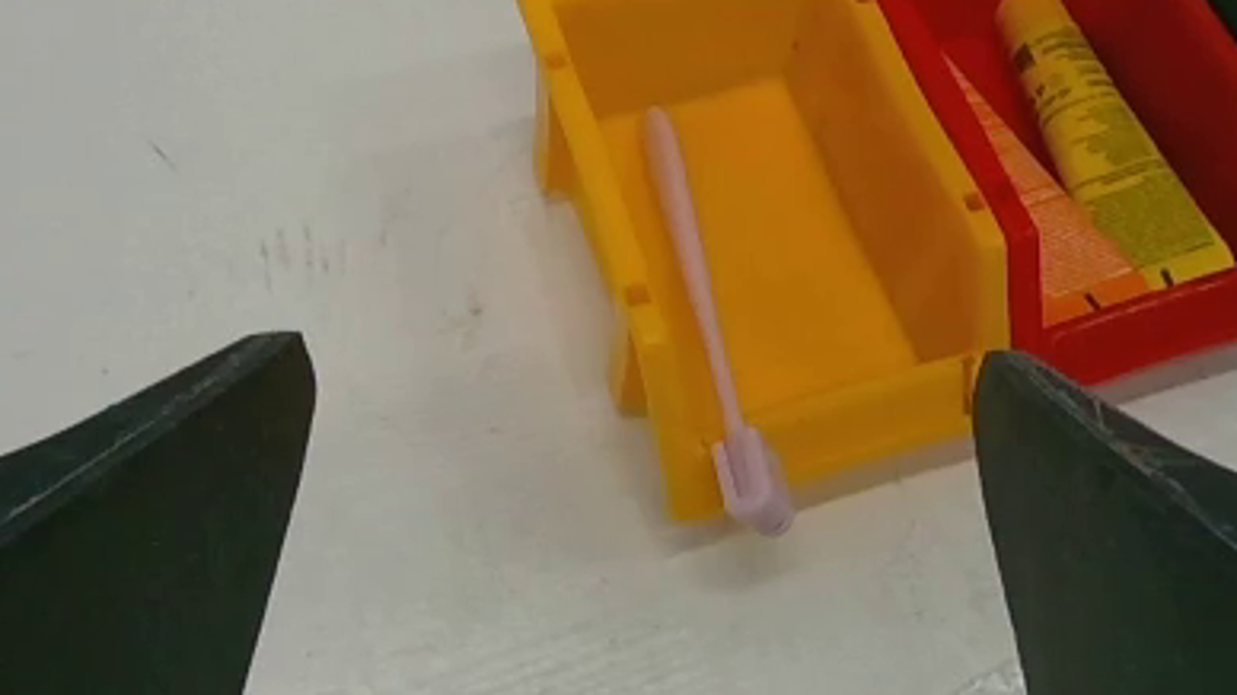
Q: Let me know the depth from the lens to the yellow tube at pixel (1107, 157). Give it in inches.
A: The yellow tube at pixel (1107, 157) sits about 18.0 in away.
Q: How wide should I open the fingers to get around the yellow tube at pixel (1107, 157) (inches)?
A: I'd put it at 1.3 in.
